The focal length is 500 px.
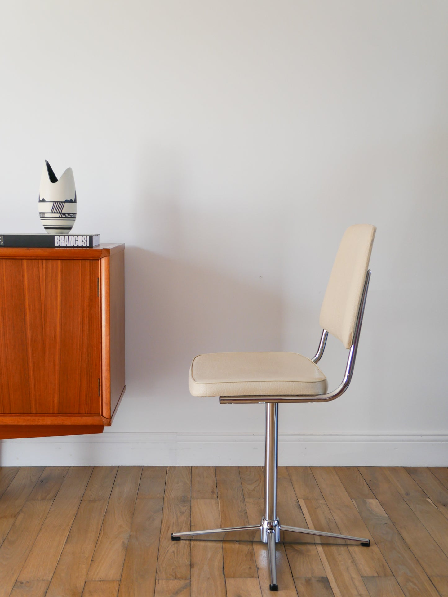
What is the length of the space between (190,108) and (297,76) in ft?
1.49

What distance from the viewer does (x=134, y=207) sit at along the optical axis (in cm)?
211

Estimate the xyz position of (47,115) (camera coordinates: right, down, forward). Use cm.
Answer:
(-71, -74, 205)

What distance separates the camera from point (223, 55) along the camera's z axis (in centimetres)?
204

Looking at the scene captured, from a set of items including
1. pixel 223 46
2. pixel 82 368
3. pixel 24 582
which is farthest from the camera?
pixel 223 46

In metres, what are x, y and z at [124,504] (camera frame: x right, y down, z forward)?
(-0.37, 0.76, 1.87)

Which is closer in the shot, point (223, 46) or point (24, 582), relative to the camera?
point (24, 582)

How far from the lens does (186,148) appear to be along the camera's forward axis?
2.08 meters

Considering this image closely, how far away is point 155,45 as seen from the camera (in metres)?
2.02

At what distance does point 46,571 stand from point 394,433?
150cm

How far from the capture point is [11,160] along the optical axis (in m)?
2.06

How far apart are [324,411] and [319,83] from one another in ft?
4.55

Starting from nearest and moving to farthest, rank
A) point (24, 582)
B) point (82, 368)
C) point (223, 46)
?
point (24, 582) → point (82, 368) → point (223, 46)

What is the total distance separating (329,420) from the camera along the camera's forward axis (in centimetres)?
224

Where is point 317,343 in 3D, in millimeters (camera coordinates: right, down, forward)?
(406, 194, 2189)

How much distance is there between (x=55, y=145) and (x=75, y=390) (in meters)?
1.01

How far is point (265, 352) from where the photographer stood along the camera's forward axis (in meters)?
1.79

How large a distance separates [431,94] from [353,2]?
0.49m

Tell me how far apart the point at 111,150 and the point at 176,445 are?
128cm

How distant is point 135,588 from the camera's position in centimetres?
143

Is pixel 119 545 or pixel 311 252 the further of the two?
pixel 311 252

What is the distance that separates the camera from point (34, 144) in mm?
2059

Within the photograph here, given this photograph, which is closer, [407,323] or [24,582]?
[24,582]
